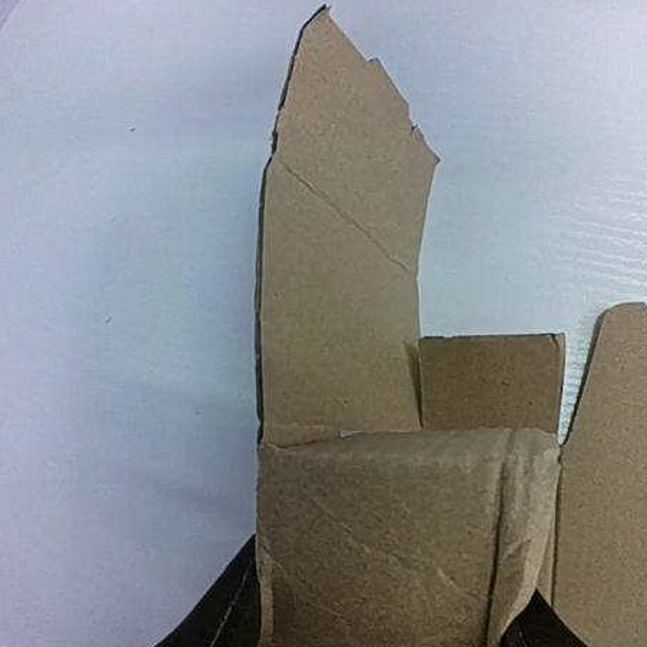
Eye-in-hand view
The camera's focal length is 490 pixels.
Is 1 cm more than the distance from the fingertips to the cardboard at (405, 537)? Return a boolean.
False
